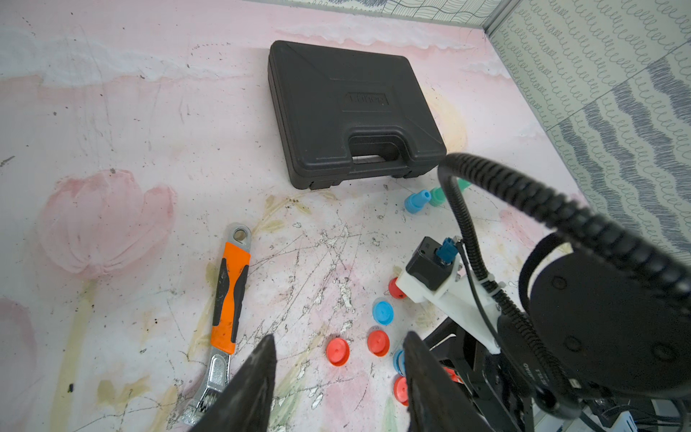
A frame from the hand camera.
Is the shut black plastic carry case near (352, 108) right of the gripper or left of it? That's right.
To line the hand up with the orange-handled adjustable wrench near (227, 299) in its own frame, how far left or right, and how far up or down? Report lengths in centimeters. It's 11.4 centimeters left and 9.8 centimeters down.
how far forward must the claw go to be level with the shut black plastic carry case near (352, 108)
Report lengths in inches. Around 11.1 inches to go.
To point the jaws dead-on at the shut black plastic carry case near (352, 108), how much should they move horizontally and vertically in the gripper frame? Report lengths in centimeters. The gripper should go 1.5 centimeters right and 5.6 centimeters up.
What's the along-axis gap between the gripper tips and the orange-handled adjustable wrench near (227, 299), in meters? 0.118 meters in the pointing direction.
